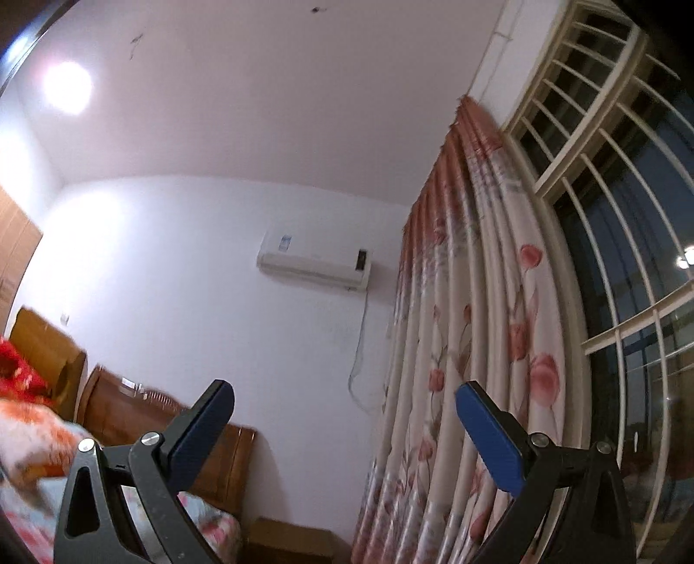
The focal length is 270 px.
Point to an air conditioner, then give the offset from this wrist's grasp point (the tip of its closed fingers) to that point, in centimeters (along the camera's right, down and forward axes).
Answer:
[312, 260], offset (-23.9, -34.7, 179.6)

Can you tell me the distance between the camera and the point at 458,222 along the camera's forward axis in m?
1.070

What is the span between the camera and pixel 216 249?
2019 millimetres

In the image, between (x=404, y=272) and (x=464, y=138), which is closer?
(x=464, y=138)

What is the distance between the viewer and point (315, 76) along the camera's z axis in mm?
1347

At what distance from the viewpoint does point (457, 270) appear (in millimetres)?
979

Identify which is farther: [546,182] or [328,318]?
[328,318]

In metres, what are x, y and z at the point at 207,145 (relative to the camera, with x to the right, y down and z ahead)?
(-1.322, -1.496, 1.976)

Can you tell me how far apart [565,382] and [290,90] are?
220.8 cm

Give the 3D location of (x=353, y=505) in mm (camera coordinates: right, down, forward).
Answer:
(53, 1322, 1377)

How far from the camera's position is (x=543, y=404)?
407 millimetres

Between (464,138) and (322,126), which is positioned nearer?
(464,138)

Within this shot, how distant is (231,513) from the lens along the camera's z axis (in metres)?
1.149

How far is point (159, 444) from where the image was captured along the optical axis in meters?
0.061

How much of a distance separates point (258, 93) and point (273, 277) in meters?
1.490

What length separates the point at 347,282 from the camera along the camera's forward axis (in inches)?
77.58

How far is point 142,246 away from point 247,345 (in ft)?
4.924

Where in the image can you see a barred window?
[628, 260]

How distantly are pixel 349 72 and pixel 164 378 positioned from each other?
2497 mm
